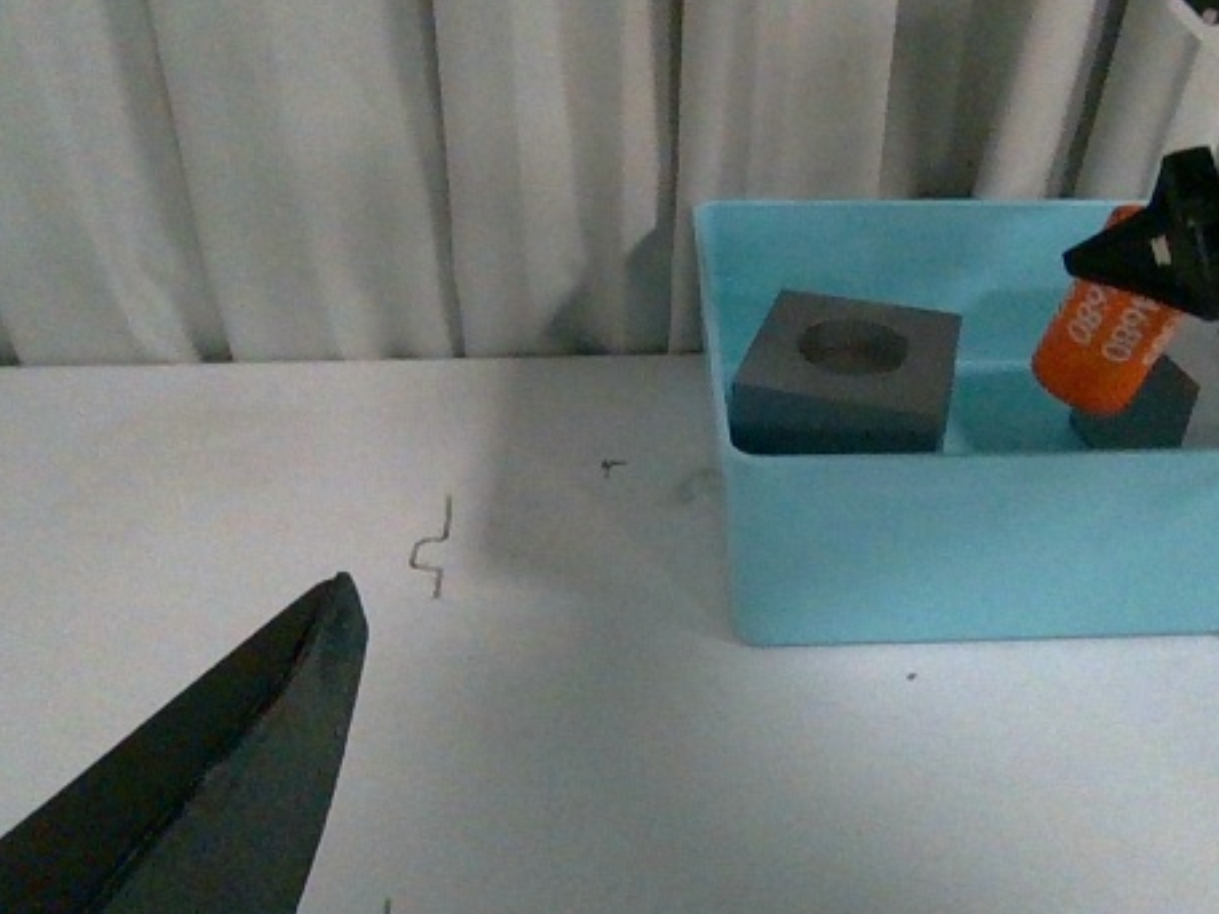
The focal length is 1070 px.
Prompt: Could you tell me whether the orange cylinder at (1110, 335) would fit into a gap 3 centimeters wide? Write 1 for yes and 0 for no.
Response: 0

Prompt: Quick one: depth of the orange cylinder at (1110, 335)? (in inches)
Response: 16.8 inches.

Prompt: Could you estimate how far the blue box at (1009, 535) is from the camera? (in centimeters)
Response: 40.3 centimeters.

